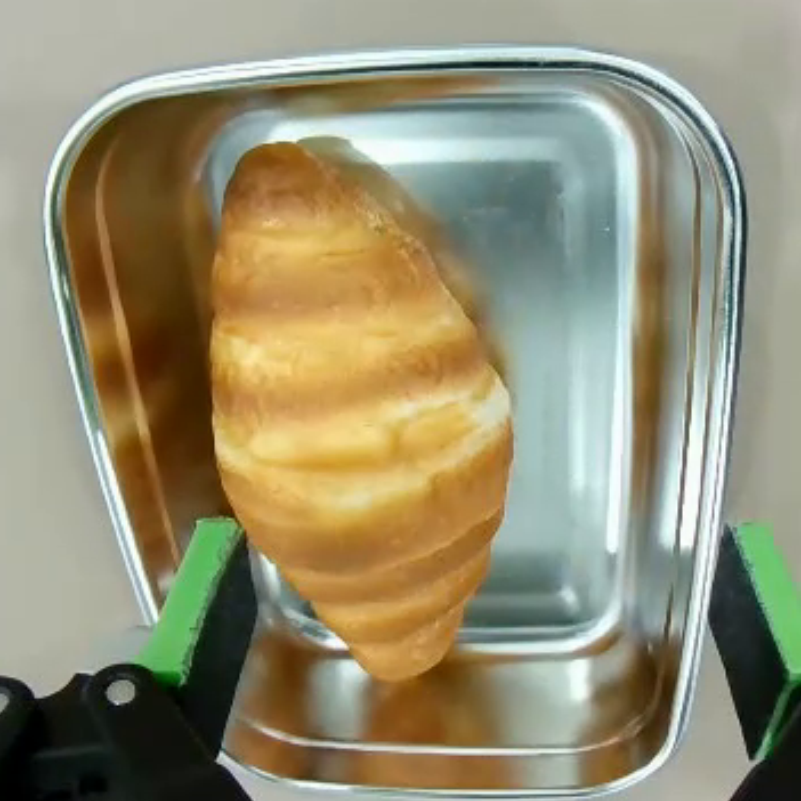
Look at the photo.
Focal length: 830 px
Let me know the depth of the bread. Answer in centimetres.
16.7
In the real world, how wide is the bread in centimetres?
6.7
